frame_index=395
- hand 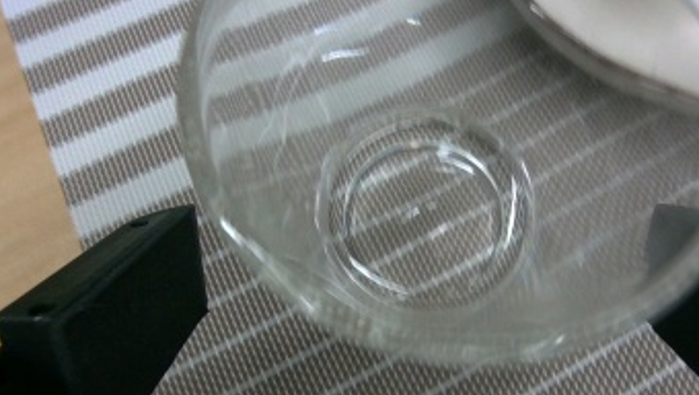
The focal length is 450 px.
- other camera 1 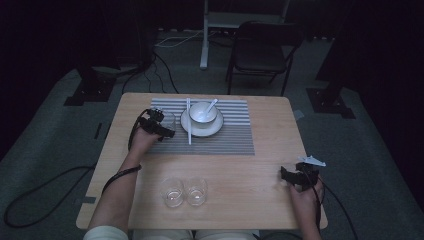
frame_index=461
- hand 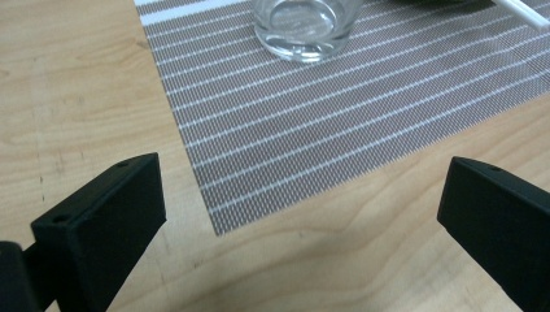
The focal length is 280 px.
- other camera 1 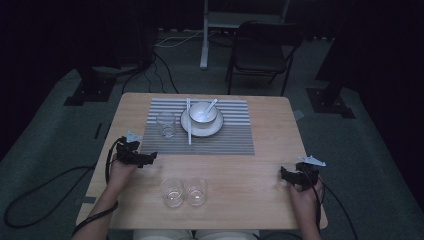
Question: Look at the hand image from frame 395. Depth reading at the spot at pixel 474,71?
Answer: 148 millimeters

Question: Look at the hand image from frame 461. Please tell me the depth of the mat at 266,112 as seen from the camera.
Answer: 161 millimeters

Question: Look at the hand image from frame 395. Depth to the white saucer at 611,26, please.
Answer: 136 millimeters

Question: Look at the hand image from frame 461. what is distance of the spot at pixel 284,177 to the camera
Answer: 143 millimeters

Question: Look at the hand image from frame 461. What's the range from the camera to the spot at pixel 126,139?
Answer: 150 millimeters

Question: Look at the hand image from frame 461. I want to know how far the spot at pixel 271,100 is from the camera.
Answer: 165 millimeters

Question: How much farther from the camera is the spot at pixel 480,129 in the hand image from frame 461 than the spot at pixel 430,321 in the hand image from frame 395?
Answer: 33 millimeters

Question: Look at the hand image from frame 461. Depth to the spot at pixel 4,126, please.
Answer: 152 millimeters

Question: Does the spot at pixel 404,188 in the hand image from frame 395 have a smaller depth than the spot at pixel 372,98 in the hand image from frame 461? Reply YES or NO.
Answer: YES

